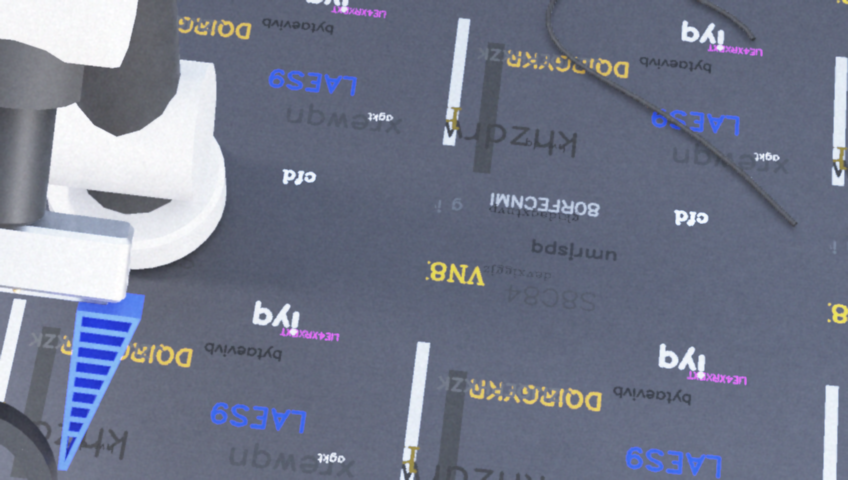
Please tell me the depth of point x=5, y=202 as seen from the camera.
roughly 4.6 feet
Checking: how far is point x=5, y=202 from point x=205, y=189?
roughly 1.8 feet
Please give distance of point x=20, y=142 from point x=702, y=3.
roughly 2.7 feet
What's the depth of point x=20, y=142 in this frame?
roughly 4.6 feet
